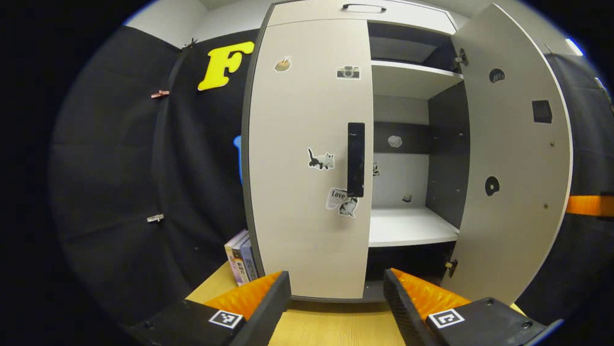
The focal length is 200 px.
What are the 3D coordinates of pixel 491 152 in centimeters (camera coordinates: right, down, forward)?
(35.3, -5.2, 25.1)

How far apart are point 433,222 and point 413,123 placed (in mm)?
386

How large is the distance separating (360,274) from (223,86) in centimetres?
101.8

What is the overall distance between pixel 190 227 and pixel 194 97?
76.9 cm

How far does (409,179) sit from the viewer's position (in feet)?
2.018

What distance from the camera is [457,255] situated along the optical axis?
344 millimetres

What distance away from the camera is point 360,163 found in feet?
1.084

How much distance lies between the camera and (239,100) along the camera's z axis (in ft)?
2.666

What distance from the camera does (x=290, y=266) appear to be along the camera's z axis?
43.0cm

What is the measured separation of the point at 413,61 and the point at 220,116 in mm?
852

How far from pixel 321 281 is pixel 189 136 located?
904mm

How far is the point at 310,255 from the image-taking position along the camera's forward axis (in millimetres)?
414

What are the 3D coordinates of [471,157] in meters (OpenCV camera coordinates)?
(0.370, -0.048, 0.325)

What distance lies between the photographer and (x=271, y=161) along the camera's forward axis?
399 mm

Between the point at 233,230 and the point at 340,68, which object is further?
the point at 233,230

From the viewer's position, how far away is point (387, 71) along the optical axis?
1.287 ft

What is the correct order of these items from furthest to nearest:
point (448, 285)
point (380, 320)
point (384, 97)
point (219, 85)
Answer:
point (219, 85), point (384, 97), point (380, 320), point (448, 285)

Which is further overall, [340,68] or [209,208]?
[209,208]

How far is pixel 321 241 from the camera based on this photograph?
1.321 ft

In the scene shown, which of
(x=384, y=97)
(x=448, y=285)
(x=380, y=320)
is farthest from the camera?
(x=384, y=97)

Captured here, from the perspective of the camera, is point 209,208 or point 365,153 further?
point 209,208

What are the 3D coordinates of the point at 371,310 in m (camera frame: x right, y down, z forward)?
(0.191, 0.515, 0.467)

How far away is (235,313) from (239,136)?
0.843 metres
